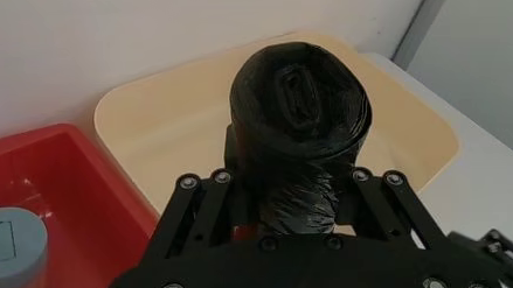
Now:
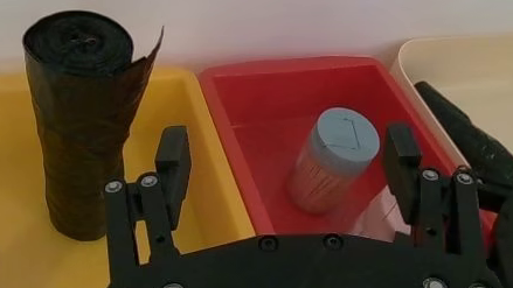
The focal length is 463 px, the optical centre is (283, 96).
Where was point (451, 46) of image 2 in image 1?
[168, 80]
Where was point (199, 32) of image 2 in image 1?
out of view
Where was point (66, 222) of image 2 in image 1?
out of view
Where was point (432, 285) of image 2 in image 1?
on the gripper
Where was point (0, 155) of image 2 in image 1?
out of view
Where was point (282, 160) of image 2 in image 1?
out of view
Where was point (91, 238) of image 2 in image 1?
out of view
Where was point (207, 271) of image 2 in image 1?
on the gripper
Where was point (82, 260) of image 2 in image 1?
out of view
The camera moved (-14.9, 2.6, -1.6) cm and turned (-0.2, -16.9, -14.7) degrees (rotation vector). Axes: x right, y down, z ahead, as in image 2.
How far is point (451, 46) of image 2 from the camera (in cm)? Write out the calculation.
Same point in image 1: (168, 80)
Lens distortion: small
Corrected for the turn = (168, 80) rotated by (0.2, 16.9, 14.7) degrees = (313, 68)
Shift in x = 313 - 451 = -138 px
Pixels from centre = 313 - 283 = 30 px
Depth = (focal length * move right - pixels from centre * move ahead) / shift = (463 * (-14.9) - 30 * (-1.6)) / (-138) = (-6898.7 - (-48)) / (-138) = -6850.7 / (-138) = 49.6 cm
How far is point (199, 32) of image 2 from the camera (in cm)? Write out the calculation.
Same point in image 1: out of view, so can't triangulate
Estimated depth: about 36.0 cm
